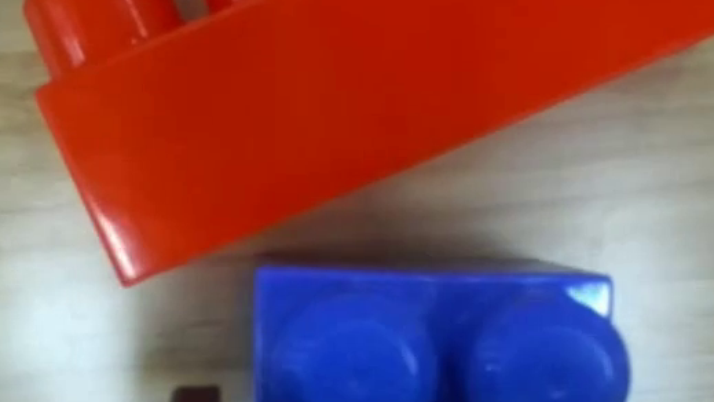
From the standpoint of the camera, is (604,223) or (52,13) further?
(604,223)

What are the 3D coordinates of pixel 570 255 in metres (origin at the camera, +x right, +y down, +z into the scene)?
(0.045, 0.012, 0.217)

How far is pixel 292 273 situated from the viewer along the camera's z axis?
0.562ft

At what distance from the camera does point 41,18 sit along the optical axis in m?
0.18

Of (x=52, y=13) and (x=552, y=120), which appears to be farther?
(x=552, y=120)

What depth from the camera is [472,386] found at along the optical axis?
0.16m

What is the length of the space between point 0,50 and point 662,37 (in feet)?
0.42

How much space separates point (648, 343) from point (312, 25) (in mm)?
103

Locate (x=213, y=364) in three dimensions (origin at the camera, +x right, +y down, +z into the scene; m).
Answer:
(-0.030, 0.035, 0.211)

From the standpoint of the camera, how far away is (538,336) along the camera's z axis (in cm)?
15.7

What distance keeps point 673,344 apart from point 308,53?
10.5 cm

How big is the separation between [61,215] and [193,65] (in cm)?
5.3

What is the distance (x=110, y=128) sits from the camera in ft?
0.57

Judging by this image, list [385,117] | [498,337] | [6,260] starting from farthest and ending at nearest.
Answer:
1. [6,260]
2. [385,117]
3. [498,337]

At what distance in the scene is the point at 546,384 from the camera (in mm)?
156

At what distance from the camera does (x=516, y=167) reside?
21.5 cm

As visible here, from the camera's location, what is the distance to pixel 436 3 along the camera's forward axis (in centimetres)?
17.8

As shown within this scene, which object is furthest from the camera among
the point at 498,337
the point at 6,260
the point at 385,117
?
the point at 6,260

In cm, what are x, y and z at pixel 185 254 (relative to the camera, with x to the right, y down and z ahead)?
(-3.0, 0.9, 17.5)

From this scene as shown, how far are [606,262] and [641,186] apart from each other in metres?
0.02

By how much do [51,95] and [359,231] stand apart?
70 mm

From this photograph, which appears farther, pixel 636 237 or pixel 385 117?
pixel 636 237

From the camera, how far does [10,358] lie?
0.21 meters
